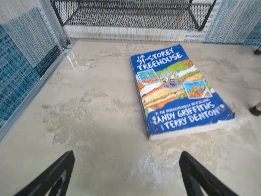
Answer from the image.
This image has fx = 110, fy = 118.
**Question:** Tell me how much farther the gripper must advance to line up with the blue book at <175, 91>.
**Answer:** 12.2 cm

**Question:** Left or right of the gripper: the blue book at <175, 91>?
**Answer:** right

